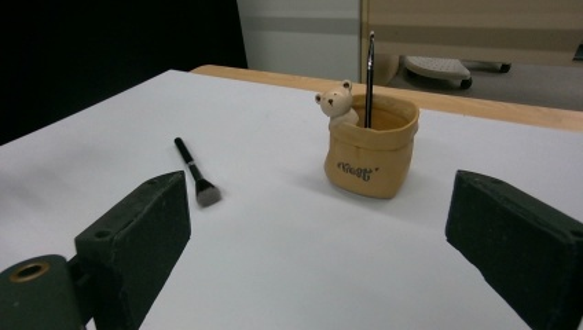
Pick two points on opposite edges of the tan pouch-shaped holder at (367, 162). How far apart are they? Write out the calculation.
Real span ≈ 9.8 cm
Edges: (360, 193), (381, 95)
Apparent span = √((381 − 360)² + (193 − 95)²) = 100 px
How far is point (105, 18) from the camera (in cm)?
117.2
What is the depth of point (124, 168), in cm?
38.1
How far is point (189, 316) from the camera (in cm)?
21.5
